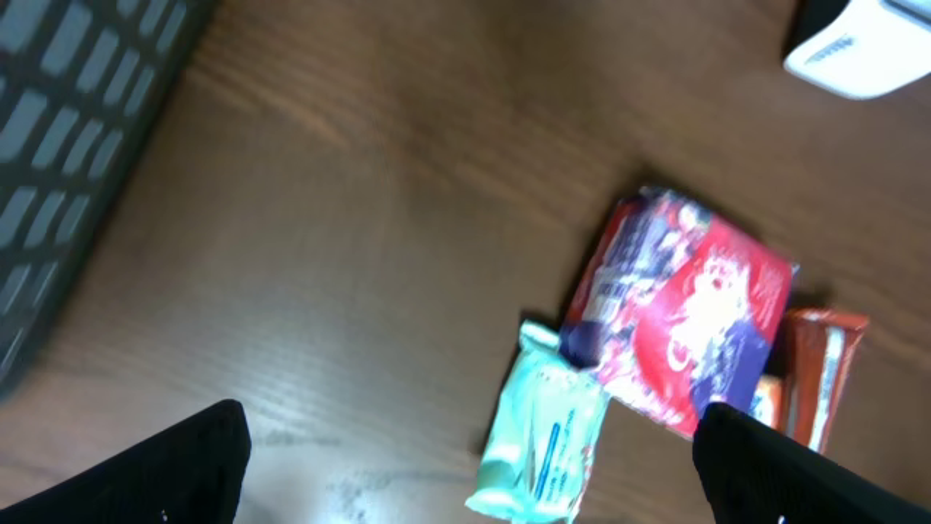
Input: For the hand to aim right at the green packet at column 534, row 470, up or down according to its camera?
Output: Down
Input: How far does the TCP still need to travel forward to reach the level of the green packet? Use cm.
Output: 13.6cm
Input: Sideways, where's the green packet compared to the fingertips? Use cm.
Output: Right: 4.1cm
